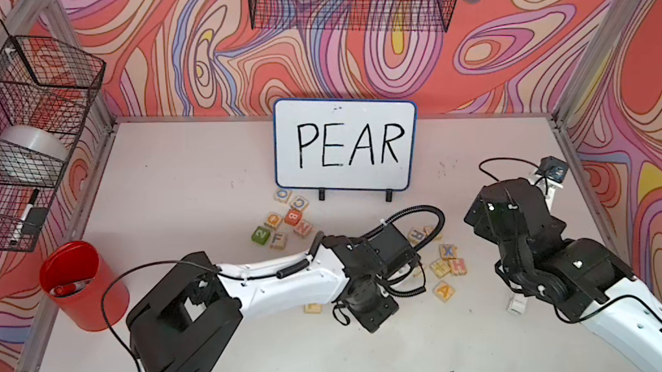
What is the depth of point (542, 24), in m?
1.07
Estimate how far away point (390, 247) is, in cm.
69.3
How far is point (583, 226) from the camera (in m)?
1.04
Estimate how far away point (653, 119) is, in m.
0.93
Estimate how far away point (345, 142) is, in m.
1.01
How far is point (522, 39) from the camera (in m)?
1.10
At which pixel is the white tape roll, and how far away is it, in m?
(25, 153), 0.712 m
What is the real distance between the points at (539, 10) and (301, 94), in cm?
57.7
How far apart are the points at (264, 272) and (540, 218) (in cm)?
32.6
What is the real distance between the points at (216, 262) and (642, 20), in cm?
98.9
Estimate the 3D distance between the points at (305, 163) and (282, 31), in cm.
31.0
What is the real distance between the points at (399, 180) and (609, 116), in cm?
50.2
